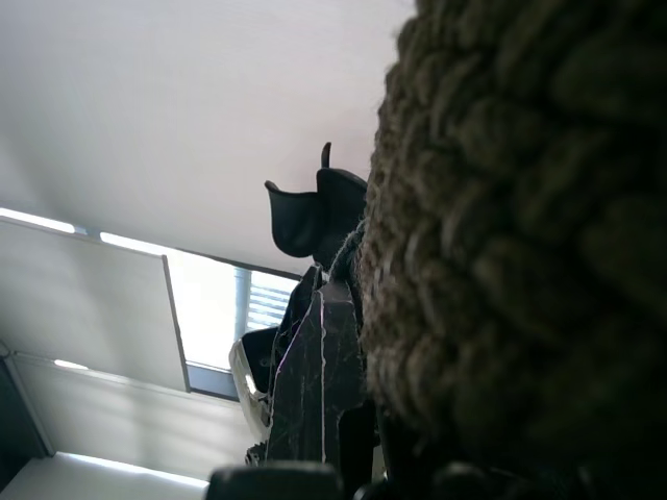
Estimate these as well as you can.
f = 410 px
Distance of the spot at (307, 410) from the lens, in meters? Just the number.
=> 0.07
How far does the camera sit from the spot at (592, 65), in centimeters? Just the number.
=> 5
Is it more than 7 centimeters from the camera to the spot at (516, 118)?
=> No.
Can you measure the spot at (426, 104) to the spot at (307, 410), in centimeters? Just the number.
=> 6
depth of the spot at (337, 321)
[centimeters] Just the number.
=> 8
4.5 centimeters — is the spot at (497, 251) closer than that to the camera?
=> No.
